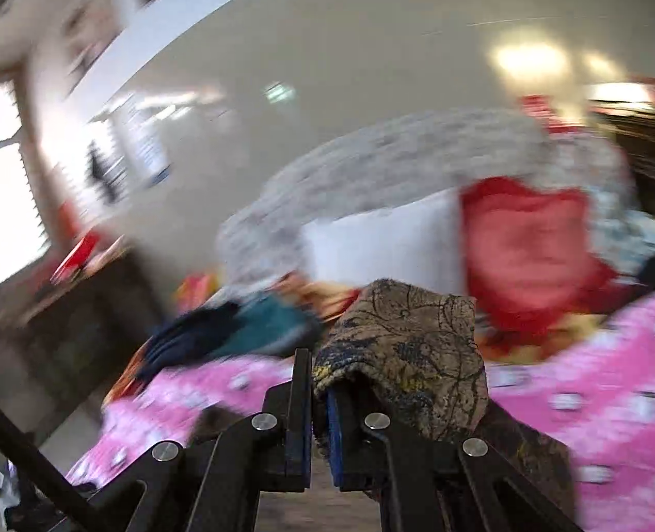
### Along the viewing direction, how far away is pixel (x=92, y=80)?
1282 millimetres.

### As seen in the photo, which lies farther from the camera: pixel (x=551, y=112) or pixel (x=146, y=416)?
Pixel (x=551, y=112).

### depth of pixel (x=354, y=135)
867 millimetres.

### what's the real distance pixel (x=529, y=347) to pixel (x=146, y=416)
740 millimetres.

